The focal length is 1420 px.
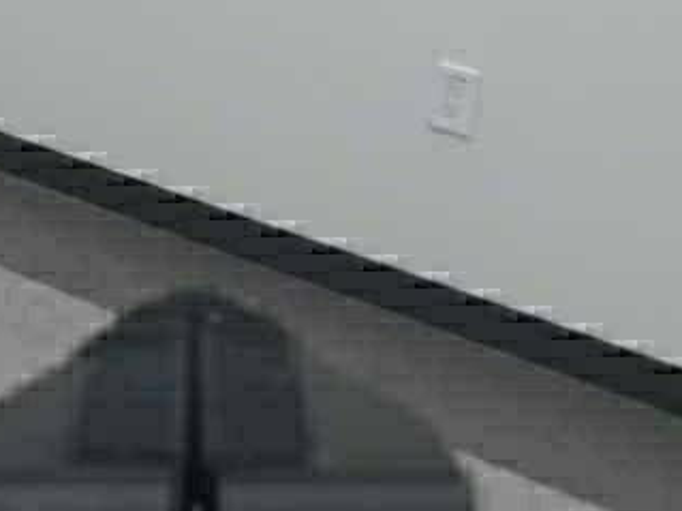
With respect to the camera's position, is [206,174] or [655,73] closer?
[655,73]

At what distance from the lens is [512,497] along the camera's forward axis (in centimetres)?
196.0

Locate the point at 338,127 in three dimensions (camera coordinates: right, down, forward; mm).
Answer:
(-5, -200, 2229)

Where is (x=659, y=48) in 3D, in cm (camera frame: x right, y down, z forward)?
(42.5, -27.9, 196.2)

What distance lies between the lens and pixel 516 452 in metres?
2.047

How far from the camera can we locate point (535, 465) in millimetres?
2029

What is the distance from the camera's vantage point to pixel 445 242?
2227 mm

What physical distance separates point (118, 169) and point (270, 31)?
0.419m

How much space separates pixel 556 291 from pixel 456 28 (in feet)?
1.394

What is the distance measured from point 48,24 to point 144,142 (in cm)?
26.0

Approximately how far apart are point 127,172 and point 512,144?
0.706 metres

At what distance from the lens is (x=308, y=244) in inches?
92.07

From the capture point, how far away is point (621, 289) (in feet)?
6.989

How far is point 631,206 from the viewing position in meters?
2.070

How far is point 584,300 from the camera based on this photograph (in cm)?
216.3

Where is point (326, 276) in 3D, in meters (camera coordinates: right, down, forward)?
(-0.026, 0.035, 2.350)

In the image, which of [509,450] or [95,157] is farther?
[95,157]

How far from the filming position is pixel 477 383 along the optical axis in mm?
2184

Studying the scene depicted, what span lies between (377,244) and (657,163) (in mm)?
473

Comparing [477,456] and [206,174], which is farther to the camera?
[206,174]

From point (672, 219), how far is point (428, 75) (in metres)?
0.405
